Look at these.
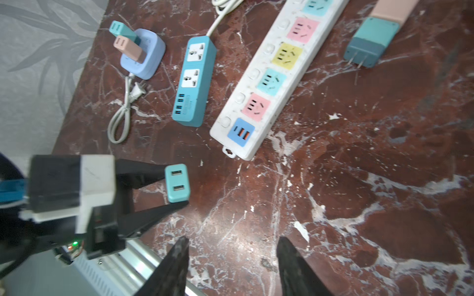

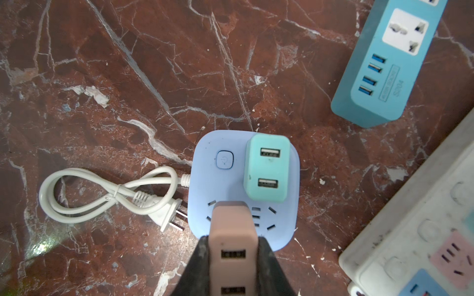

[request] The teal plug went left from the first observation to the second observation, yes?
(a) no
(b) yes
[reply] (a) no
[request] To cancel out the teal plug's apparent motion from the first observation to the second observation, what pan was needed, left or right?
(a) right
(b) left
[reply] (a) right
